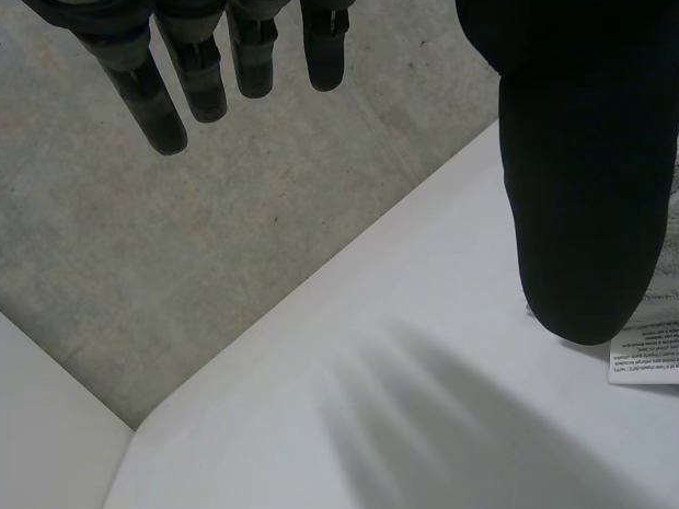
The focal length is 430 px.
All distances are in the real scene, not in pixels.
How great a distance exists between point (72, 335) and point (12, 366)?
0.091 meters

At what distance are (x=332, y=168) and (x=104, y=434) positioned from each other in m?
0.479

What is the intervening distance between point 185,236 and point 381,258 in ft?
0.950

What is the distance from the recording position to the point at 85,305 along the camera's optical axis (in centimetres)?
59.8

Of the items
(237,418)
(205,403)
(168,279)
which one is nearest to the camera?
(237,418)

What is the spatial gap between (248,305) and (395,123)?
0.360 m

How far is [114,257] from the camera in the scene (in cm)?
59.7

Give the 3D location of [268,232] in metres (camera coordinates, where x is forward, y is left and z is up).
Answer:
(0.641, 0.105, 0.033)

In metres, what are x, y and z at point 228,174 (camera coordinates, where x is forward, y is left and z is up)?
(0.616, 0.159, 0.115)

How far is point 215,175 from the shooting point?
61.2 cm

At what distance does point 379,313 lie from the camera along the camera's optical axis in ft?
1.315

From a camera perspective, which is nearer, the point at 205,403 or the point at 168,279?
the point at 205,403

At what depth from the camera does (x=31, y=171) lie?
21.97 inches

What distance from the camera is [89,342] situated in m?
0.605

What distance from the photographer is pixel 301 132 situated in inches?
24.90

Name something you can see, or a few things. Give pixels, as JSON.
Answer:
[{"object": "white printed label", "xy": [649, 355]}]

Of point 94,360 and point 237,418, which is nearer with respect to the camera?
point 237,418

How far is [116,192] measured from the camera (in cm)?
58.5
